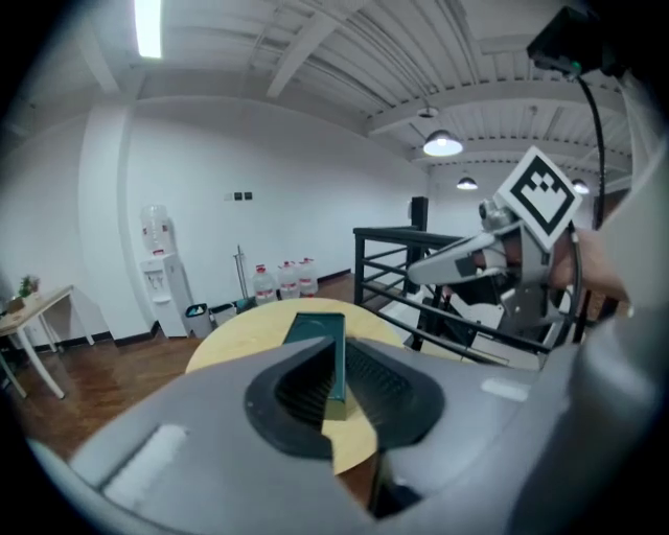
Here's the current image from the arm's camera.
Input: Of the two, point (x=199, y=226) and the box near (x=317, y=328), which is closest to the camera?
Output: The box near (x=317, y=328)
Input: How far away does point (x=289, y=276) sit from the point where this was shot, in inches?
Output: Roughly 73.2in
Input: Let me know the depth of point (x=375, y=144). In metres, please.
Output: Roughly 2.414m
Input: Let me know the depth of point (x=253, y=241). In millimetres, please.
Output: Roughly 1652mm
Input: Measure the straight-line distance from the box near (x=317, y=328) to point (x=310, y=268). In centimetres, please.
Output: Roughly 169.2cm
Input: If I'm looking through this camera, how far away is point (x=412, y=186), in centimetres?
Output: Roughly 353.7cm
